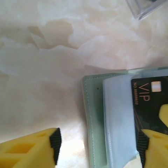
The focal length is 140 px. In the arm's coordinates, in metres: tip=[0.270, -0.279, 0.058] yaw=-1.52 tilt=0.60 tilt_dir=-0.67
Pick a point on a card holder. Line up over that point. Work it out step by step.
Card holder: at (92, 122)
Going straight down, the gripper lands at: (79, 118)
Offset right in the picture ≈ 0.013 m
Offset up in the picture ≈ -0.006 m
Picture right, in the arm's axes = (cos(yaw), sin(yaw)) = (cos(-1.52), sin(-1.52)) = (0.051, -0.999)
Picture up, in the arm's axes = (-sin(yaw), cos(yaw)) = (0.999, 0.051)
Move = offset right × picture right + offset up × picture up = 0.013 × (0.051, -0.999) + (-0.006) × (0.999, 0.051) = (-0.005, -0.013) m
Target = tip + move = (0.270, -0.279) + (-0.005, -0.013) = (0.265, -0.292) m
Length of the move = √((-0.005)² + (-0.013)²) = 0.014 m
Lined up before the move (within 0.02 m)? 0.014 < 0.02, so yes
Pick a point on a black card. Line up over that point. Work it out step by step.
Black card: at (156, 101)
Going straight down, the gripper lands at: (79, 118)
Offset right in the picture ≈ 0.075 m
Offset up in the picture ≈ 0.016 m
Picture right, in the arm's axes = (cos(yaw), sin(yaw)) = (cos(-1.52), sin(-1.52)) = (0.051, -0.999)
Picture up, in the arm's axes = (-sin(yaw), cos(yaw)) = (0.999, 0.051)
Move = offset right × picture right + offset up × picture up = 0.075 × (0.051, -0.999) + 0.016 × (0.999, 0.051) = (0.020, -0.074) m
Target = tip + move = (0.270, -0.279) + (0.020, -0.074) = (0.290, -0.353) m
Length of the move = √(0.020² + (-0.074)²) = 0.077 m
Lined up before the move (within 0.02 m)? 0.077 ≥ 0.02, so no
